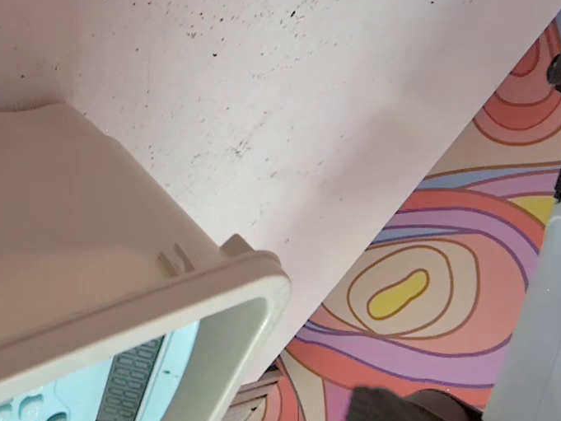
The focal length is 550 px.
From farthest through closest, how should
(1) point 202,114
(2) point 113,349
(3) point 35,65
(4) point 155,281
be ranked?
(1) point 202,114
(3) point 35,65
(4) point 155,281
(2) point 113,349

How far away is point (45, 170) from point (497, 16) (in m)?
0.51

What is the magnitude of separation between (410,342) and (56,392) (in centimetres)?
66.2

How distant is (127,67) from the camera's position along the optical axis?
0.982ft

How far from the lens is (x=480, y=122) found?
816mm

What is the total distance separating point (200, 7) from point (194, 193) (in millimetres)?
160

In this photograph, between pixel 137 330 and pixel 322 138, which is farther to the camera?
pixel 322 138

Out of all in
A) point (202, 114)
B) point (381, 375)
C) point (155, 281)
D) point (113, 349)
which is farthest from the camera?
point (381, 375)

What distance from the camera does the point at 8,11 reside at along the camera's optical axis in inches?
8.73

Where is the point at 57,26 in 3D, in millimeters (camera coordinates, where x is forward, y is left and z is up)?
(247, 106, 83)

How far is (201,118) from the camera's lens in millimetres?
380

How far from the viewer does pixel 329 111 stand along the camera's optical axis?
499mm

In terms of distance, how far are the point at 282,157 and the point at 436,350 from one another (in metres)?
0.43

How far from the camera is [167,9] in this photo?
0.29 meters

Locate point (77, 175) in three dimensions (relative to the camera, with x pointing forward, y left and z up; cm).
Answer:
(22.8, 8.6, 1.3)

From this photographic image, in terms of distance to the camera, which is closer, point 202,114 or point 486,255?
point 202,114

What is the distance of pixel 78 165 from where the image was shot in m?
0.23

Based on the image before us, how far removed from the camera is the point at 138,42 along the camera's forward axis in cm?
29.3

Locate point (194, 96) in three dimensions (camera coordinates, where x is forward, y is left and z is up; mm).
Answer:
(361, 55, 69)

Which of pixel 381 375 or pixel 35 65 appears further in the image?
pixel 381 375

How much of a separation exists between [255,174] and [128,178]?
248 mm

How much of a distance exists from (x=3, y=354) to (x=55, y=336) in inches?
0.63

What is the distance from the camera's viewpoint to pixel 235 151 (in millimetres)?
436
